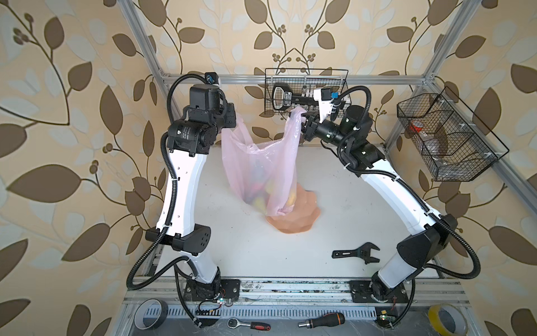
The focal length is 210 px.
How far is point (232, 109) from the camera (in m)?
0.57
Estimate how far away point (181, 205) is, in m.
0.42
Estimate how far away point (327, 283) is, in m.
0.78
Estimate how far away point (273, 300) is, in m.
0.74
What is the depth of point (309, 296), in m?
0.75
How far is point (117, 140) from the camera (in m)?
0.70
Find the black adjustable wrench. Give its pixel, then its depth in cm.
(364, 251), 83.4 cm
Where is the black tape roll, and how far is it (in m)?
(149, 314), 0.717 m
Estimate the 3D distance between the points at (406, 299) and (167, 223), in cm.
83.5
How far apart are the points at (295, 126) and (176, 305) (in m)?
0.75
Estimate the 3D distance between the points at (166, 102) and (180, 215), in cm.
29.6
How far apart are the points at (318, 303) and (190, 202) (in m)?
0.60
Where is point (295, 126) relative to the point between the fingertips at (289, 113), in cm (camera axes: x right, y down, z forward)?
1.5, 4.6, -2.2
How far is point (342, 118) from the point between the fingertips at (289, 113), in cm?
17.2
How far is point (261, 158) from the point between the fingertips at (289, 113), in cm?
17.6
